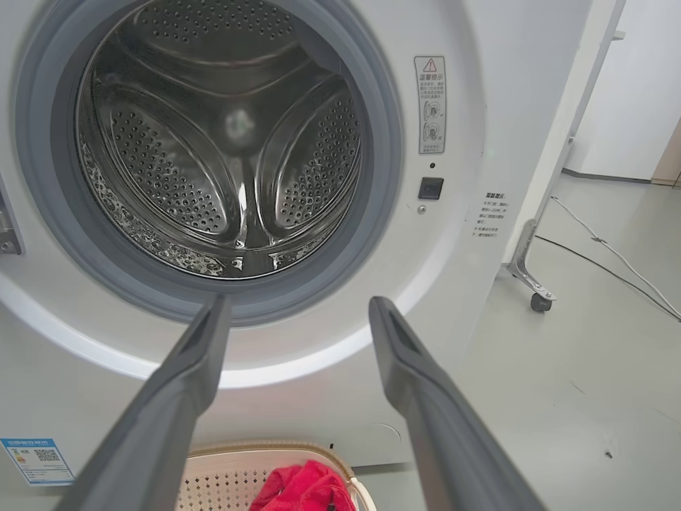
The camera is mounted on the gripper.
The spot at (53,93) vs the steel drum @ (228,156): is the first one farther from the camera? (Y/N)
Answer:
N
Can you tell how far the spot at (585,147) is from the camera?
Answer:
2.727 metres
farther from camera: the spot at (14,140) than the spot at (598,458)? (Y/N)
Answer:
N
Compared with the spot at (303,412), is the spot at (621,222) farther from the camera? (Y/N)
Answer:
Y
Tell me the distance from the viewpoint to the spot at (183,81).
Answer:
0.485 metres
